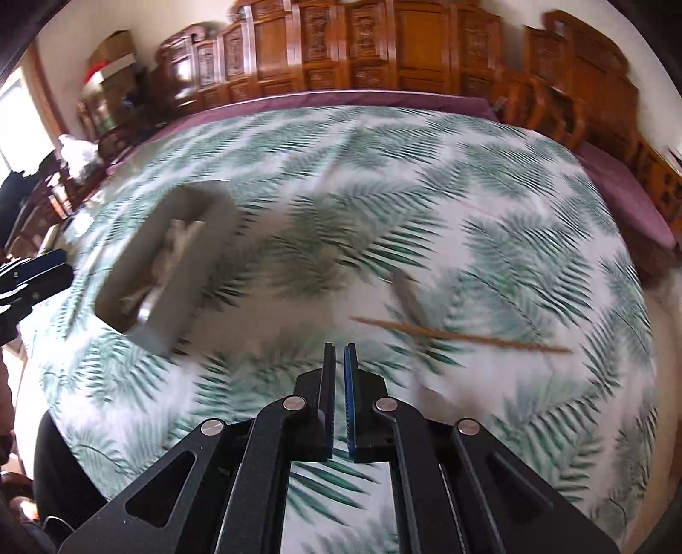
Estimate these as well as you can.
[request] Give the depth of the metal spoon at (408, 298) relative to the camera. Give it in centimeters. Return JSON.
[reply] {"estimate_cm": 22.2}
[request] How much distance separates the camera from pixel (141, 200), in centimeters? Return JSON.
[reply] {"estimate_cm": 40.6}
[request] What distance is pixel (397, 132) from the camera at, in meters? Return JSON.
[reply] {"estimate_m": 0.395}
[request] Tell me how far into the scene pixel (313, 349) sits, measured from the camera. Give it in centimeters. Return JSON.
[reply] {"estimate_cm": 20.7}
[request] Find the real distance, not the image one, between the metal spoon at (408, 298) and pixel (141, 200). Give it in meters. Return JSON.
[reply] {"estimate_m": 0.535}
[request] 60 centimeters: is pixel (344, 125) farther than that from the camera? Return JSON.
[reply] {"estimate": false}
